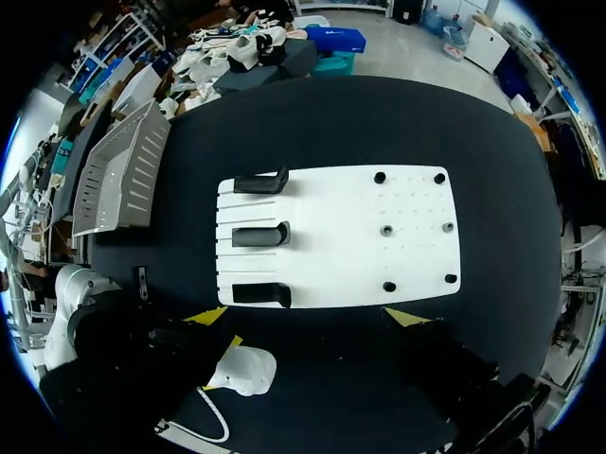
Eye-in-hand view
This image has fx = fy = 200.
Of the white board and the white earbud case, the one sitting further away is the white board.
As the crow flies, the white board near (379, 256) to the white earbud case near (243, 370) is 16.9 cm.
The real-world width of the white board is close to 15.8 cm.
